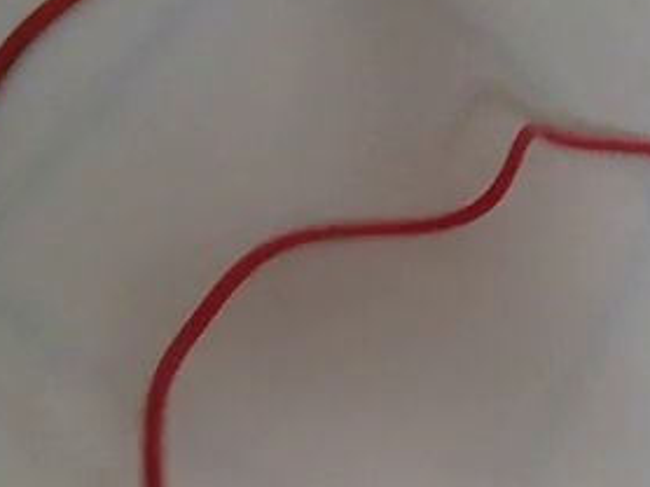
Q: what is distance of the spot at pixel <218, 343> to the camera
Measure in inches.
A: 6.2
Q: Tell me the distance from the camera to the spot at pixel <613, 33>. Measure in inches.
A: 8.0
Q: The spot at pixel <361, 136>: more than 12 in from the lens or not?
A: no
